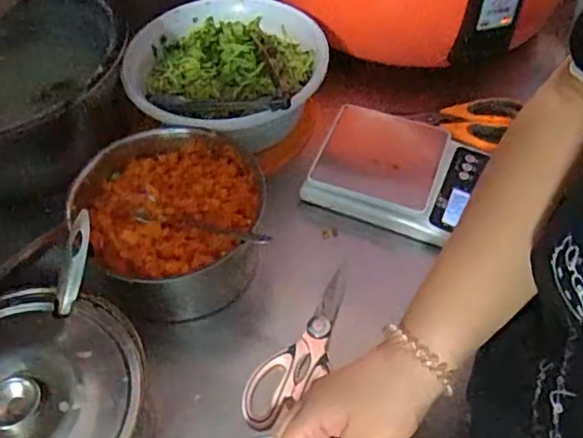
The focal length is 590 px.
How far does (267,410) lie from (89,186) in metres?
0.298

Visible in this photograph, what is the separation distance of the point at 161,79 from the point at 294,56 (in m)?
0.175

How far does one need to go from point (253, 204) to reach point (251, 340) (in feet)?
0.522

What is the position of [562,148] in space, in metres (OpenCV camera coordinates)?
(0.183, -0.048, 0.400)

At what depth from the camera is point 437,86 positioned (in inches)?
31.81

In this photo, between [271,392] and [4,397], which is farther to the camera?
[271,392]

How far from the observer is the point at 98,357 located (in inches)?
19.22

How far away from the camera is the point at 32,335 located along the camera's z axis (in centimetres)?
50.5

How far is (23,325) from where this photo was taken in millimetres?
513

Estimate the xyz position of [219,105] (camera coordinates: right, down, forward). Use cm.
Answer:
(-8.4, -13.2, 68.8)

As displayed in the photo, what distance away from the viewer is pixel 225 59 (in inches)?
30.76

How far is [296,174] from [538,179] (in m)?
0.405

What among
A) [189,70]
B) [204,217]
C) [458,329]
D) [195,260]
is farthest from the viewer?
[189,70]

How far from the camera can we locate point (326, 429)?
388 millimetres

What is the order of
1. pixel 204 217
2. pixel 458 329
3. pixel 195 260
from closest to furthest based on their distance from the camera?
pixel 458 329, pixel 195 260, pixel 204 217

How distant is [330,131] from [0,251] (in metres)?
0.475

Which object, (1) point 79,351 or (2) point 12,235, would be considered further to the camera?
(2) point 12,235

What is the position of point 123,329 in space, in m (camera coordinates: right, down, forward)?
(-0.147, 0.096, 0.509)

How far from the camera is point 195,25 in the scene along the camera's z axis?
844 mm

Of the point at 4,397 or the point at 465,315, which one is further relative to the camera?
the point at 4,397

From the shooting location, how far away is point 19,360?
48.8 centimetres

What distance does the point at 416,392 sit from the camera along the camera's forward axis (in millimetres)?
382

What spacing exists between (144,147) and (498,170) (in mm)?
393
